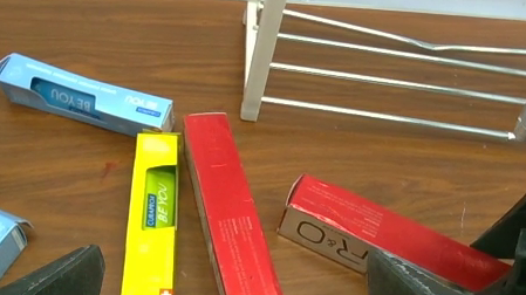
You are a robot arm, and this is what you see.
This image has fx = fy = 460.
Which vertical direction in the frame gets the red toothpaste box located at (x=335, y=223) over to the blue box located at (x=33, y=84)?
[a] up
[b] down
a
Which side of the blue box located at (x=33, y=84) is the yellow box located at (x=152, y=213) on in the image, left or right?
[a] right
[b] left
a
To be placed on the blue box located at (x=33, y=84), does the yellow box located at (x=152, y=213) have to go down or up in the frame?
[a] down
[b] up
b
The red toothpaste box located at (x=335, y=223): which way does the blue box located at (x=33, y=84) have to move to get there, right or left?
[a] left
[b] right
b
